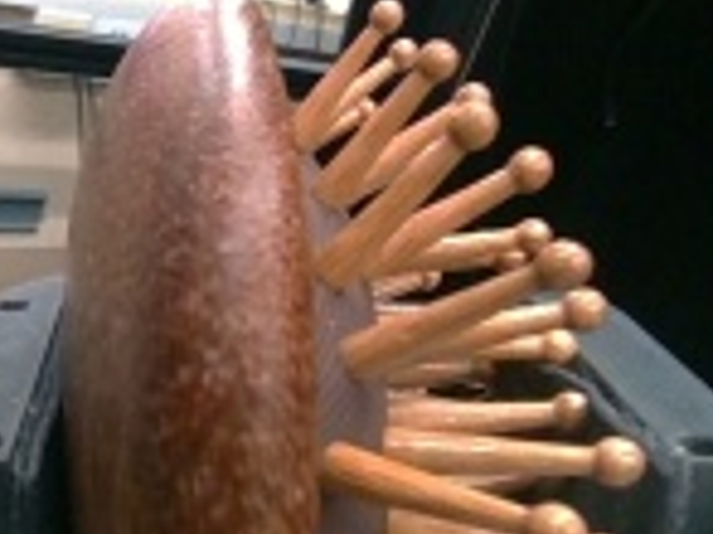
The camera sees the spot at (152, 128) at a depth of 8.0 centimetres.
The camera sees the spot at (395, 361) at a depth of 9.4 centimetres.
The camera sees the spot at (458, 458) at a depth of 9.3 centimetres.
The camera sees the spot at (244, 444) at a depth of 6.9 centimetres.
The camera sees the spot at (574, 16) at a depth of 144.1 centimetres.
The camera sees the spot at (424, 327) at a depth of 9.4 centimetres.
